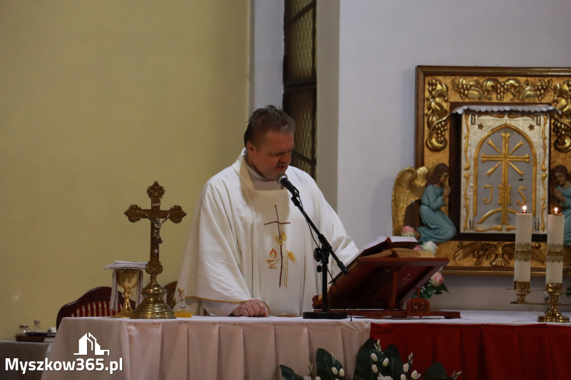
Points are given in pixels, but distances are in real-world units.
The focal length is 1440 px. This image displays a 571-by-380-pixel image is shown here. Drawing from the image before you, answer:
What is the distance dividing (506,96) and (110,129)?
359cm

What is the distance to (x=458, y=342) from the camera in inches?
239

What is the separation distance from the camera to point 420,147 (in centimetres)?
1216

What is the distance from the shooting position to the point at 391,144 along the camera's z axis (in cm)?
1238

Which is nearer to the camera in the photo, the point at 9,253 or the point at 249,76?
the point at 9,253

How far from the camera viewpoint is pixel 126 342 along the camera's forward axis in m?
5.73

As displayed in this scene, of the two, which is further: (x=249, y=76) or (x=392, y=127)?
(x=249, y=76)

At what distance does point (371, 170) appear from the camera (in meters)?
12.4

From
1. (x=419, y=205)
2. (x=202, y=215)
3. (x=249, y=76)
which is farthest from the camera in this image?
(x=249, y=76)

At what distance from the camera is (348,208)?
1236 cm

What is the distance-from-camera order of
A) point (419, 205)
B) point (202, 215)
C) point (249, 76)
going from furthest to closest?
point (249, 76) → point (419, 205) → point (202, 215)

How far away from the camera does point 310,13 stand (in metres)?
14.7

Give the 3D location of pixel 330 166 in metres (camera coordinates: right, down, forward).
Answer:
(0.40, -0.21, 12.77)

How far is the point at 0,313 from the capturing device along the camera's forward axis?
11953mm

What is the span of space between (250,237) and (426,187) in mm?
3714

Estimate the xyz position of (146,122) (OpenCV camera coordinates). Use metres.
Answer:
(-1.30, -0.64, 13.47)

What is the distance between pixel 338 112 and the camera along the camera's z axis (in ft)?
41.0

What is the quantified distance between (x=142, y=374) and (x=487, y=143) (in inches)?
266

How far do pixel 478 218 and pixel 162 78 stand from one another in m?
3.47

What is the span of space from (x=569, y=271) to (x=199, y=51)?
4388 millimetres

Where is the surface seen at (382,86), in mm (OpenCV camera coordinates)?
(842, -900, 12430)

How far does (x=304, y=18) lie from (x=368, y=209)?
129 inches

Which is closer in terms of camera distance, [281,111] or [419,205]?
[281,111]
